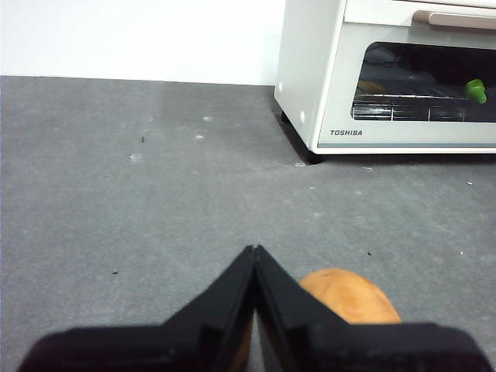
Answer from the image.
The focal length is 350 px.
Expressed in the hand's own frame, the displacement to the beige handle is 17.8 centimetres right, 10.4 centimetres up and 27.7 centimetres forward.
